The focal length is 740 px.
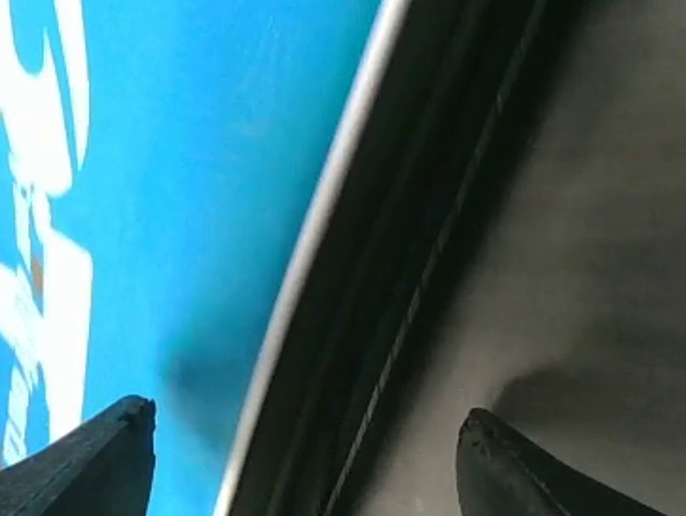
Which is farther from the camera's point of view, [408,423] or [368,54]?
[408,423]

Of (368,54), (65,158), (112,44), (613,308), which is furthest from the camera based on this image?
(65,158)

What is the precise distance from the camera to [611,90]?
4.73 inches

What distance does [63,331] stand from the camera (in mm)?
193

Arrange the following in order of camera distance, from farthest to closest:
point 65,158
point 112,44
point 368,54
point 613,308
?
point 65,158, point 112,44, point 613,308, point 368,54

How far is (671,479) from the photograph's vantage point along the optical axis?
0.128 meters

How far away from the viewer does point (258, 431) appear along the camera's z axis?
140 mm

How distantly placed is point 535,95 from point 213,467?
0.095 m

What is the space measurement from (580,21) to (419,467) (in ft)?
0.321

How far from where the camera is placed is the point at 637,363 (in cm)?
12.7

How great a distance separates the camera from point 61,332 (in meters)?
0.193

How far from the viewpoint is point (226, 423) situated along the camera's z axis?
144mm

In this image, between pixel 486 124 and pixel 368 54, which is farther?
pixel 486 124

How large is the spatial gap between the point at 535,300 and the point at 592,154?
0.093ft

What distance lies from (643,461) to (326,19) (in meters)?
0.092

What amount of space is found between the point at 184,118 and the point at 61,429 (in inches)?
4.43

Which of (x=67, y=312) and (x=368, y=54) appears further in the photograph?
(x=67, y=312)

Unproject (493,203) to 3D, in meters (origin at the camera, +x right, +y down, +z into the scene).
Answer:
(0.027, -0.010, 0.139)

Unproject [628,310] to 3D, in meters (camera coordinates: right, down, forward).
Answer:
(0.048, 0.009, 0.126)

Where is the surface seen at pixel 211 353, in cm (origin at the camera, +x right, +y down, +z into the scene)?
(-2.6, 1.9, 14.4)

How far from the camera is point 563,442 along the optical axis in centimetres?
14.0

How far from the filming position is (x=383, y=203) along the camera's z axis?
0.117m
